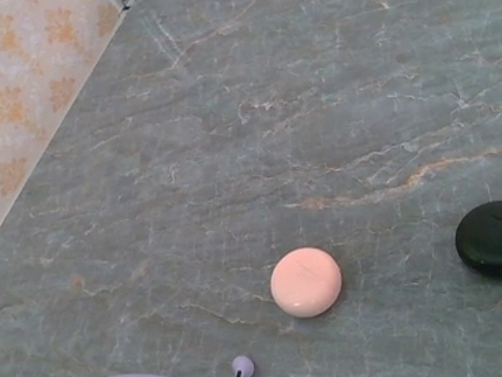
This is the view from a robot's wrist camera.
Query: Taking the pink round disc as the starting point, is the loose lavender earbud up or down in the frame?
Result: Down.
Query: Suppose the fingers open to 70 mm. Is the pink round disc narrow enough to slip between them? (Y/N)
Result: Y.
